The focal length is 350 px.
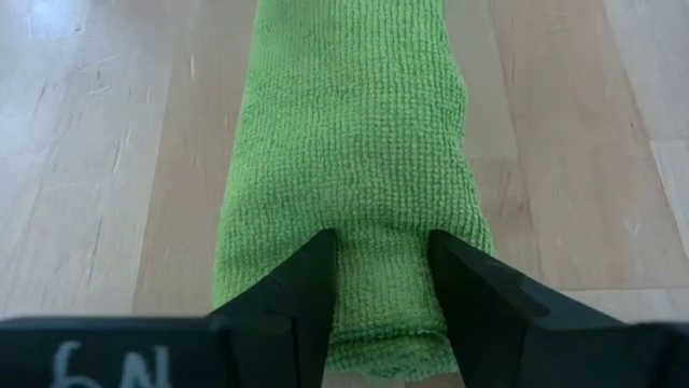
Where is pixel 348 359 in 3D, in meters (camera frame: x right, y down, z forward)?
(0.001, 0.045, 0.097)

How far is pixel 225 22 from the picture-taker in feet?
0.513

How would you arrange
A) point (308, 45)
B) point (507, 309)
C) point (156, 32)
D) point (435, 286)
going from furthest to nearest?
point (156, 32)
point (308, 45)
point (435, 286)
point (507, 309)

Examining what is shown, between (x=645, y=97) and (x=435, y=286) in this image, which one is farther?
(x=645, y=97)

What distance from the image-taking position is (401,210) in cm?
10.4

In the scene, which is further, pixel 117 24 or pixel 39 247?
pixel 117 24

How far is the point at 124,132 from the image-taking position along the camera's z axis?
14.1 cm

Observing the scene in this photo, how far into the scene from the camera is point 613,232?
0.117 m

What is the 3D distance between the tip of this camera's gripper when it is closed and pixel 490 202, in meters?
0.045

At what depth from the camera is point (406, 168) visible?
10.6 centimetres

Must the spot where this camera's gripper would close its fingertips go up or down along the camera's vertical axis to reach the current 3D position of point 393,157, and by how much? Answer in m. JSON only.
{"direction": "up", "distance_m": 0.030}

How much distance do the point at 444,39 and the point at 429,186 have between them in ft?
0.187

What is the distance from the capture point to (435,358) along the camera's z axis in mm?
94

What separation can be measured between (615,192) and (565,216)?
0.020 meters

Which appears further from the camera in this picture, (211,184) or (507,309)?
(211,184)

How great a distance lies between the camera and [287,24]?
12.8cm

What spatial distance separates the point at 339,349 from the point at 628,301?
92mm

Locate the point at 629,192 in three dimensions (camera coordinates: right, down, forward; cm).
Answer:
(9.9, -0.1, 12.1)

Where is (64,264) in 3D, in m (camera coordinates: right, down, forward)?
(-0.100, 0.025, 0.124)

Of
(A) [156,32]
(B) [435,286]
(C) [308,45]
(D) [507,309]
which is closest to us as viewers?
(D) [507,309]

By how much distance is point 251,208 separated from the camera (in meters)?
0.110

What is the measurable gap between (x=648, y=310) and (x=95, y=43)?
237 millimetres

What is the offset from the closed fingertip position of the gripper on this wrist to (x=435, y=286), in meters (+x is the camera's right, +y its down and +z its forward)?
(0.015, 0.007, -0.010)

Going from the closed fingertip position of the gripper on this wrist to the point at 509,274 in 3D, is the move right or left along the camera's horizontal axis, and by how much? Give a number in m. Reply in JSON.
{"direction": "right", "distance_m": 0.025}

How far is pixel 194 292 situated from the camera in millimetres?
119

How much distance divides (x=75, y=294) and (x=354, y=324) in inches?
3.92

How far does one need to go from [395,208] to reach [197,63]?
10.9cm
